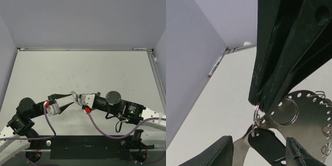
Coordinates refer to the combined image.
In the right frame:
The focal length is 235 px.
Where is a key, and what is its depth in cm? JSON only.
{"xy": [268, 147], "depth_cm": 18.3}
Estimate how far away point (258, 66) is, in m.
0.16
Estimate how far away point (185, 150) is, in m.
0.69
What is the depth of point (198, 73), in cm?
91.6
